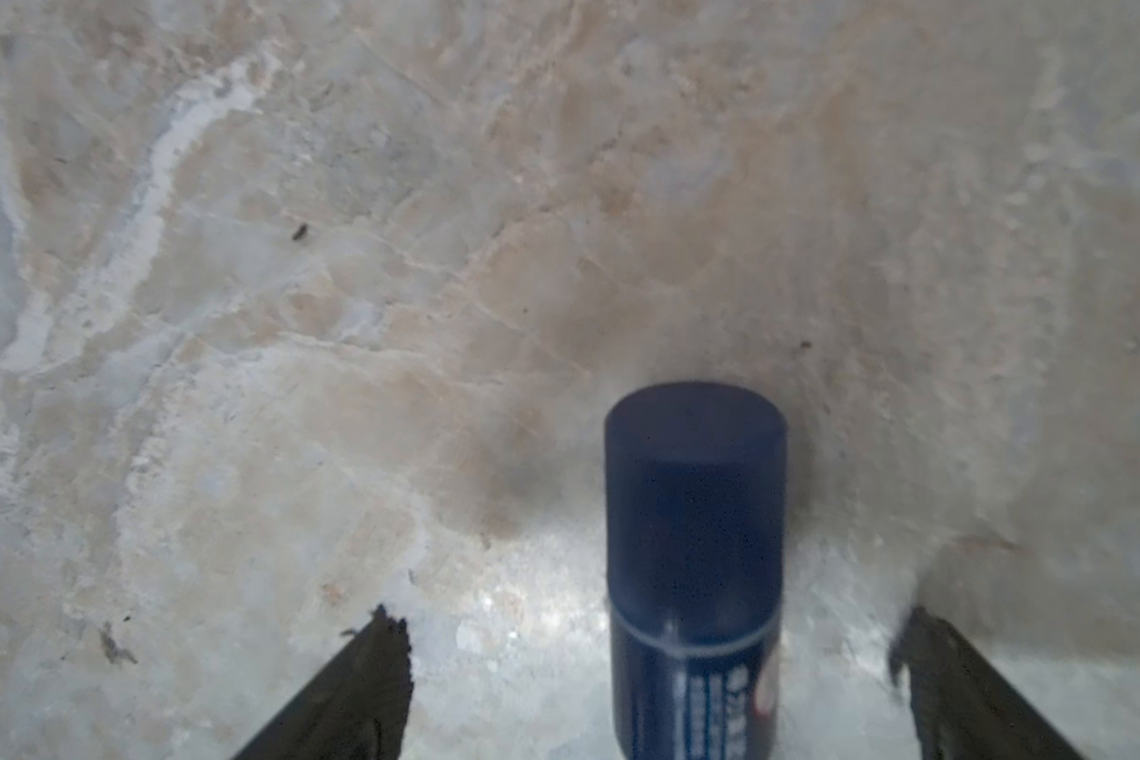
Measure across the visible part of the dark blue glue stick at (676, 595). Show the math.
True size ~ 2.4 cm
Edges: (609, 595), (781, 595)
Apparent size = 781 - 609 = 172 px
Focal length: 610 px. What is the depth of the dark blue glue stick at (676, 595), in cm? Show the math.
Distance from the camera = focal length * true size / apparent size = 610 * 2.4 / 172 = 8.5 cm
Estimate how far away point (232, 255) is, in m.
0.111
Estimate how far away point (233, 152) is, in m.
0.106
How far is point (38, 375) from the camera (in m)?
0.127
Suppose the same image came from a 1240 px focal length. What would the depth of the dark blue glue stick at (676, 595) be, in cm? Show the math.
Distance from the camera = focal length * true size / apparent size = 1240 * 2.4 / 172 = 17.3 cm
